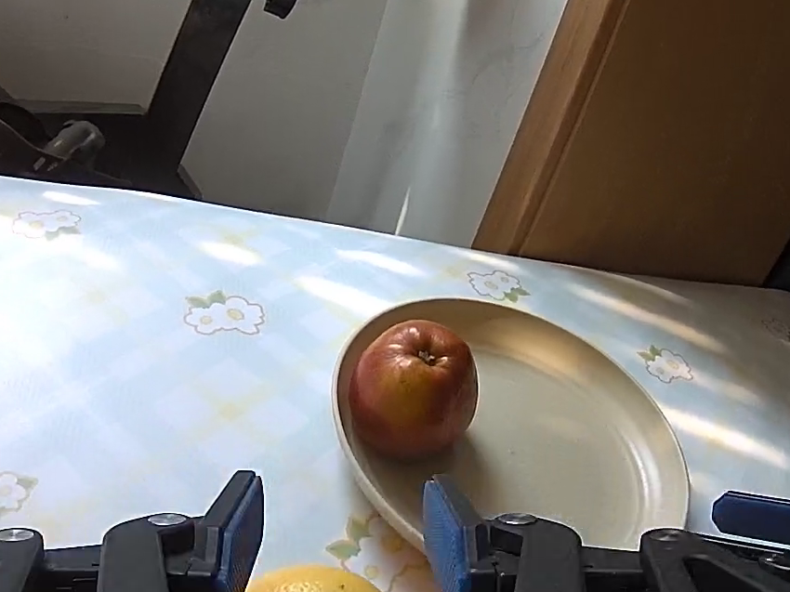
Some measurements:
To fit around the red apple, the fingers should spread 58 mm.
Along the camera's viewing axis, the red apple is 298 mm out.
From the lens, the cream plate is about 366 mm away.
